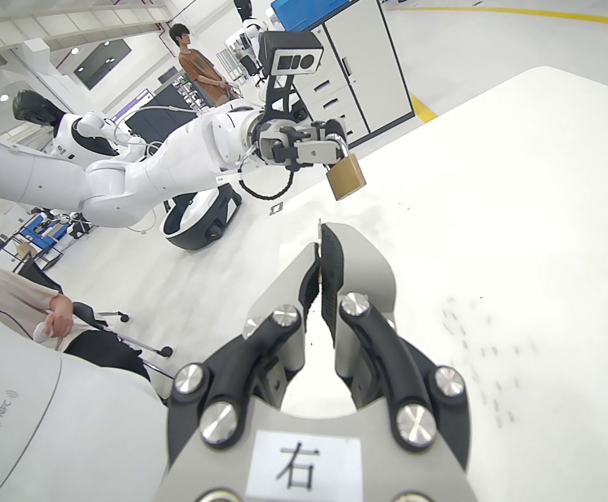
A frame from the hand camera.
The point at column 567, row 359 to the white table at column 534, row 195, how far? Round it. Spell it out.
Twenty centimetres.
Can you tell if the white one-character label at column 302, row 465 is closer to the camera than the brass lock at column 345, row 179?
Yes.
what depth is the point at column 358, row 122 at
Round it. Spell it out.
Two hundred two centimetres.
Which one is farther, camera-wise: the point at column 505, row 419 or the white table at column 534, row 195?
The white table at column 534, row 195.
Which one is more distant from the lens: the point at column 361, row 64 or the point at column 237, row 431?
The point at column 361, row 64.
